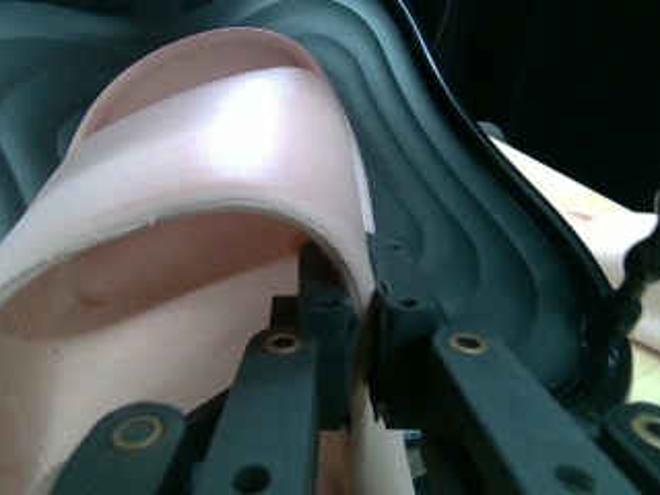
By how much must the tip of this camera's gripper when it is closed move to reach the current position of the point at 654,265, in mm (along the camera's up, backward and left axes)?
(1, -63, -121)

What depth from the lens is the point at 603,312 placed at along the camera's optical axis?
20.0 cm

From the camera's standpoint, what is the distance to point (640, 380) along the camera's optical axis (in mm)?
308

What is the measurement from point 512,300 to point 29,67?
259 millimetres

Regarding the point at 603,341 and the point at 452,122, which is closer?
the point at 603,341

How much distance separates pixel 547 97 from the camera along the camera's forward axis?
1.076 metres

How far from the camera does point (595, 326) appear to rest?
0.664 feet

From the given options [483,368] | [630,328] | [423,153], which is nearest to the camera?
[483,368]

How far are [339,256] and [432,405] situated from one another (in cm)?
3.0

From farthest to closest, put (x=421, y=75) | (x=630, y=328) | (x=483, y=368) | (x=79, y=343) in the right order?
(x=421, y=75) → (x=630, y=328) → (x=79, y=343) → (x=483, y=368)

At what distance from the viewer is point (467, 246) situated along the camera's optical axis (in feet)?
0.700

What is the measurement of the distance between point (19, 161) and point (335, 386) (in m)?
0.193

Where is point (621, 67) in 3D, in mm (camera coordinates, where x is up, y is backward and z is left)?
(354, -905, -569)

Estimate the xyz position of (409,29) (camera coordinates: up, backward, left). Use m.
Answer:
(0.128, -0.264, -0.046)

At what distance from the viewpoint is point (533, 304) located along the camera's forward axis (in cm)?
20.7

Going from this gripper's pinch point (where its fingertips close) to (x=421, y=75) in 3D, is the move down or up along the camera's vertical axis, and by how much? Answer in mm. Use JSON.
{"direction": "up", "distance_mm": 105}

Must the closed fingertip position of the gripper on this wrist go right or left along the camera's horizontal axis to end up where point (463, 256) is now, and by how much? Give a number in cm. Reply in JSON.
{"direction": "right", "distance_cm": 5.8}

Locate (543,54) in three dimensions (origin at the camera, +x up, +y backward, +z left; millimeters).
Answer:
(452, -1073, -498)

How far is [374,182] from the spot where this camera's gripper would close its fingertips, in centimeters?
11.9

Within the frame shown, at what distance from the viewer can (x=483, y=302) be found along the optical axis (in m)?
0.203

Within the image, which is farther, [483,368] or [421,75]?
[421,75]

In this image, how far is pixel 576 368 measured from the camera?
195mm

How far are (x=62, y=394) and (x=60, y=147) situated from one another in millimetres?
140

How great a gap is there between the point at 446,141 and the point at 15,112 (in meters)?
0.213

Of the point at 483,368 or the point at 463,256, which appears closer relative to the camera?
the point at 483,368

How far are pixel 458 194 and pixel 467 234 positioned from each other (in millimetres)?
22

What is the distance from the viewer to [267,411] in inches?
2.17
